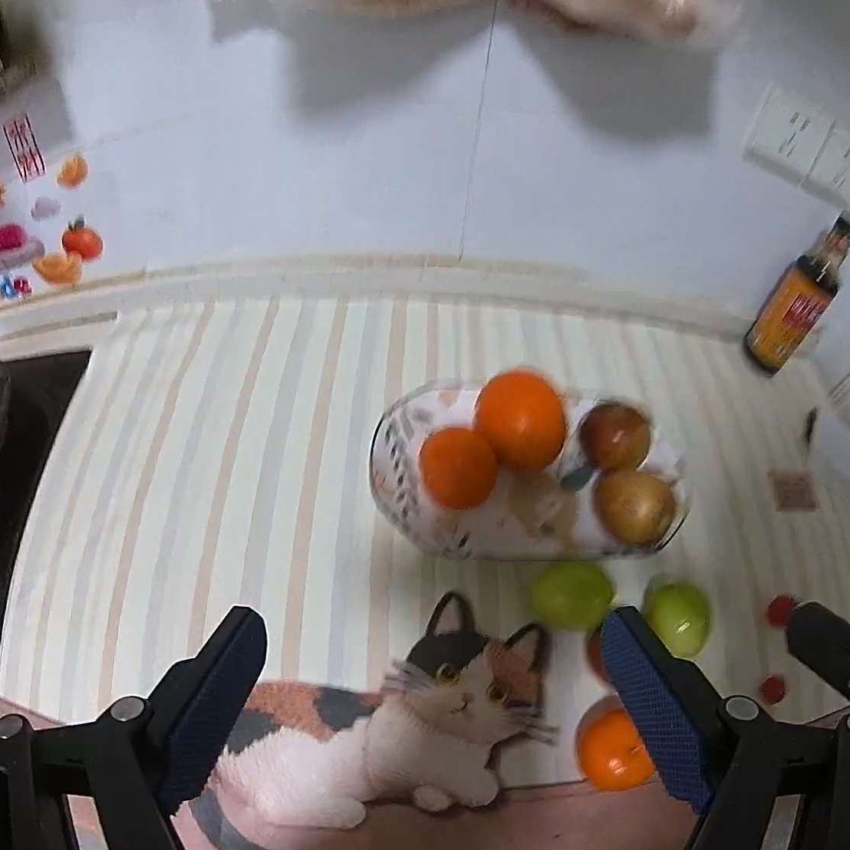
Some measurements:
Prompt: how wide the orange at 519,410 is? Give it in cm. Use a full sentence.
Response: The true width of the orange at 519,410 is 6.7 cm.

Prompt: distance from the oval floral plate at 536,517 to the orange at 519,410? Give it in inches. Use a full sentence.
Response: The distance from the oval floral plate at 536,517 to the orange at 519,410 is 3.6 in.

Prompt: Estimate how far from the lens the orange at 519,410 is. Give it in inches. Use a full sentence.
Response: The distance between the lens and the orange at 519,410 is 13.7 in.

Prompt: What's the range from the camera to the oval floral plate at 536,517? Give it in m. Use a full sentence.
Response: The depth of the oval floral plate at 536,517 is 0.381 m.

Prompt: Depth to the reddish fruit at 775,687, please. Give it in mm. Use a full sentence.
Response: The reddish fruit at 775,687 is at a depth of 307 mm.

